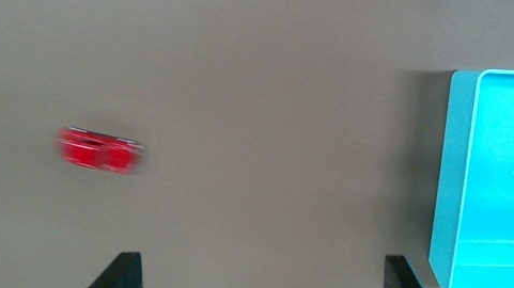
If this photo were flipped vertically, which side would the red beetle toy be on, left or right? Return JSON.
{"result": "left"}
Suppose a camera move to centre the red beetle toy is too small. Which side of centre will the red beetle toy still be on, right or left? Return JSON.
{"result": "left"}
